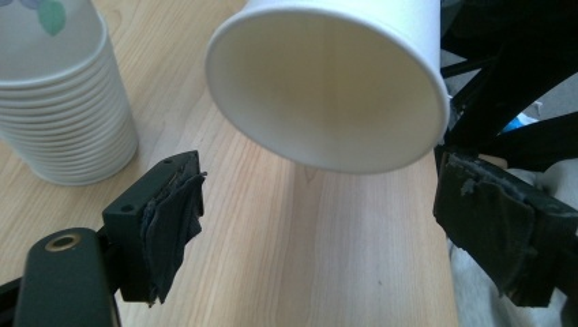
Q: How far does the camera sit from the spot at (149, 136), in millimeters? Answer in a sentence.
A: The distance between the lens and the spot at (149, 136) is 235 mm.
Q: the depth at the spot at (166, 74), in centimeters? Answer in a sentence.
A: The camera sees the spot at (166, 74) at a depth of 27.2 cm.
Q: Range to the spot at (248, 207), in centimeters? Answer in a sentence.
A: The estimated depth of the spot at (248, 207) from the camera is 22.5 cm.
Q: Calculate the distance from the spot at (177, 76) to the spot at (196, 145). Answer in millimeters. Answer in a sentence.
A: The segment joining the spot at (177, 76) and the spot at (196, 145) has a length of 78 mm.
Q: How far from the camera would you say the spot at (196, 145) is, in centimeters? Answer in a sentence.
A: The distance between the lens and the spot at (196, 145) is 24.2 cm.
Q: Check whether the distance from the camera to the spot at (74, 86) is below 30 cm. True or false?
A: True.
